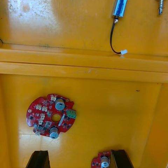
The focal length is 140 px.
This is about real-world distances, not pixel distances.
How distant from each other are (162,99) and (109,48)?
146 mm

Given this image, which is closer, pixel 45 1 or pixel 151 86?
pixel 45 1

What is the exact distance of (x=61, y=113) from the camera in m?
0.26

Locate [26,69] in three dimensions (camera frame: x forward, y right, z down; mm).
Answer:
(175, -74, -18)

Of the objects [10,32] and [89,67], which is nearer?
[89,67]

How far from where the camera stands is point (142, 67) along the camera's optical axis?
0.621ft

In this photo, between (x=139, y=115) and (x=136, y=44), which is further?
(x=139, y=115)

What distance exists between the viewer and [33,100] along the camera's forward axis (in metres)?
0.25

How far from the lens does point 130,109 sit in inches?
10.99

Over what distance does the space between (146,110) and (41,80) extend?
21.7 centimetres

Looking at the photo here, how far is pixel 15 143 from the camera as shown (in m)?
0.28

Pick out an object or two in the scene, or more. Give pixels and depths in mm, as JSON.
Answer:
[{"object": "bin", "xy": [105, 96], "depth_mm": 265}]

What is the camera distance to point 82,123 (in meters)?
0.28

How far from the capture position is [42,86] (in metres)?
0.25

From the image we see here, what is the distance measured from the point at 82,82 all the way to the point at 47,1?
0.467 ft

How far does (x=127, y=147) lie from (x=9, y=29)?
1.080 feet

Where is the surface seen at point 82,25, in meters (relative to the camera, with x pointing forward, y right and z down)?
(0.228, -0.003, -0.095)

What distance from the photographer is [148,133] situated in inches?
11.83
